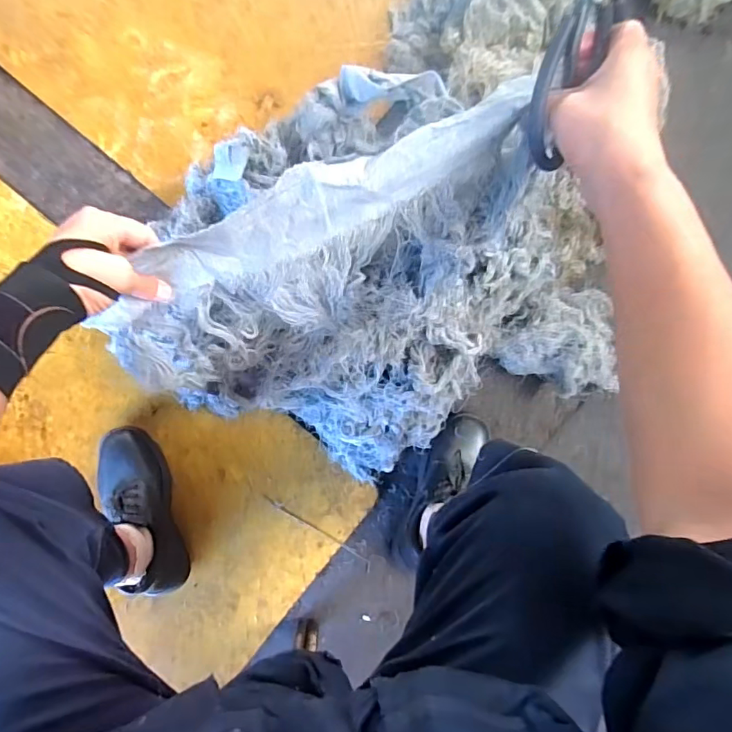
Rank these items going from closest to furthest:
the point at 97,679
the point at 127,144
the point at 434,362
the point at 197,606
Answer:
the point at 97,679, the point at 434,362, the point at 197,606, the point at 127,144

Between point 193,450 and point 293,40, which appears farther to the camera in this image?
point 293,40

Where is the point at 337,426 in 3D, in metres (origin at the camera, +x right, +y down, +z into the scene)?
(-0.046, 0.095, 0.756)

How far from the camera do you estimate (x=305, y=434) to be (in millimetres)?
802

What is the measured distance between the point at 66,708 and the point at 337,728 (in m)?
0.261

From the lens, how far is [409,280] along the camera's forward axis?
57.3 centimetres

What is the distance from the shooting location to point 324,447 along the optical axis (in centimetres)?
79.8

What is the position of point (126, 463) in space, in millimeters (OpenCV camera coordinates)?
(-378, 154, 741)

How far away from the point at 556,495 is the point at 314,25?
911 millimetres

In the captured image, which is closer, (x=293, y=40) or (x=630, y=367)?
(x=630, y=367)

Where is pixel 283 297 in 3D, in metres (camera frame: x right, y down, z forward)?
(-0.079, -0.063, 0.460)

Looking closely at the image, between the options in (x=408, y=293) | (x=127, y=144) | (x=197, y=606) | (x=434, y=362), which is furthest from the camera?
(x=127, y=144)

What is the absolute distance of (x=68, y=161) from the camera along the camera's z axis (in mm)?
827

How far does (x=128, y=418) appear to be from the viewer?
2.615 feet

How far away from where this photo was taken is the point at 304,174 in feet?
1.243

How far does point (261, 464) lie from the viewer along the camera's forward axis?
79.4 centimetres

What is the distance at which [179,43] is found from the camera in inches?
34.51

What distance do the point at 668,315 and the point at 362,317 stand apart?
0.347m

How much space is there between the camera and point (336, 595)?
0.782 meters

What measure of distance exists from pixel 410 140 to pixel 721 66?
3.089ft

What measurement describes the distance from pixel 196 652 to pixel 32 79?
99.1 cm

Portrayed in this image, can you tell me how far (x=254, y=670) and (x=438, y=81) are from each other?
745 millimetres

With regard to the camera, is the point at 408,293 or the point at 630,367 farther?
the point at 408,293
